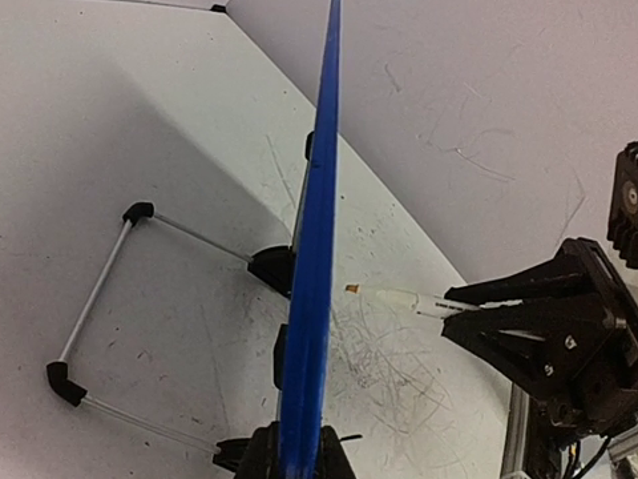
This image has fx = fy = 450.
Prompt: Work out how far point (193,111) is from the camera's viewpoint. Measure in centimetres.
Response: It's about 43.6cm away.

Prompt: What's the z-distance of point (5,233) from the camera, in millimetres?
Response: That's 224mm.

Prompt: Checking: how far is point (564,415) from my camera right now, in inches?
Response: Point (564,415) sits about 8.2in away.

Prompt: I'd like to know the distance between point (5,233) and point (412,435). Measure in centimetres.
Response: Roughly 34.9cm.

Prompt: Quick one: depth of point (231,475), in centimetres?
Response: Somewhere near 23.8cm.

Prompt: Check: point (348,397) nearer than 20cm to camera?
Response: No

